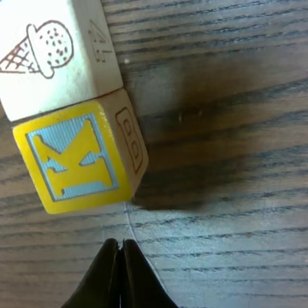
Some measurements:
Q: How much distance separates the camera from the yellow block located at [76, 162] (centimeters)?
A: Roughly 7.9 cm.
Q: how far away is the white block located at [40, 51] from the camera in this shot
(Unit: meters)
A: Roughly 0.071 m.
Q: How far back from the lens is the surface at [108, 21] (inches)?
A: Roughly 3.7 in.
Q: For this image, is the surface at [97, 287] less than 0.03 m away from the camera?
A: No.
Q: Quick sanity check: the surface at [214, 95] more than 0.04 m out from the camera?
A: Yes.
